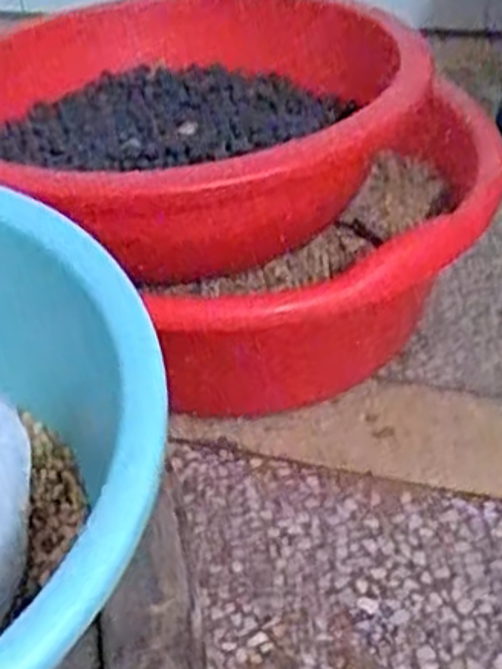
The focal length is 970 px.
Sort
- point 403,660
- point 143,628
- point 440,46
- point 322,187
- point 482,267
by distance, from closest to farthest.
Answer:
point 143,628 → point 403,660 → point 322,187 → point 482,267 → point 440,46

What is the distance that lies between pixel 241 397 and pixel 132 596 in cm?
53.5

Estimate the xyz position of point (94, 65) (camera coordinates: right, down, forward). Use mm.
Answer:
(-179, -305, 1127)

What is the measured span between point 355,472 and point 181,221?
1.078 feet

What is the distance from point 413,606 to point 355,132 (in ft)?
1.374

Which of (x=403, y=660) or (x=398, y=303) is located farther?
(x=398, y=303)

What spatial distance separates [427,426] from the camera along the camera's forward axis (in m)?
1.046

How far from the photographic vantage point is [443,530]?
91.8cm

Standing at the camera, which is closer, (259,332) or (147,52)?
(259,332)

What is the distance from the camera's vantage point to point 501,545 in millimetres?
907

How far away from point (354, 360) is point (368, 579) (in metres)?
0.257

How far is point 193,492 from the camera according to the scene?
951 millimetres

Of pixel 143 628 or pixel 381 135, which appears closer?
pixel 143 628

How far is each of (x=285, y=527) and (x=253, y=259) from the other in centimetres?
26.0

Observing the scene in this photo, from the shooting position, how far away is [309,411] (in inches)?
41.82

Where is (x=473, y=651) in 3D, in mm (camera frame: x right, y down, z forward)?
(190, 270, 816)

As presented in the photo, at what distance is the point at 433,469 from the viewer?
0.991 metres

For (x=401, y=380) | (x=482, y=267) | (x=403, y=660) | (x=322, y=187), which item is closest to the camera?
(x=403, y=660)

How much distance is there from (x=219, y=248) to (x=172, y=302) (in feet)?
0.215

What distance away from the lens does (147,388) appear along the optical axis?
44.2cm

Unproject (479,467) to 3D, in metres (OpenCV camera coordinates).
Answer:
(0.234, 0.137, 0.997)

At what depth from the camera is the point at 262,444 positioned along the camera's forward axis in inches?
40.21

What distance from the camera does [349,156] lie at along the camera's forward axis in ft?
2.896
